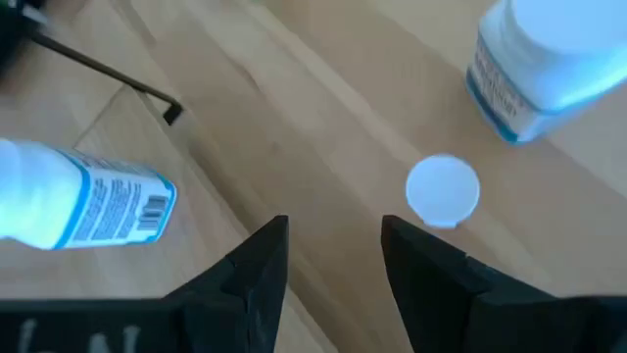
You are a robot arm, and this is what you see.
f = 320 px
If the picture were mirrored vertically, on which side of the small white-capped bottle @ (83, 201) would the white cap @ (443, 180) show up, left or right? Right
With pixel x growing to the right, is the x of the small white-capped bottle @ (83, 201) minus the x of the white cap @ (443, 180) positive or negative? Negative
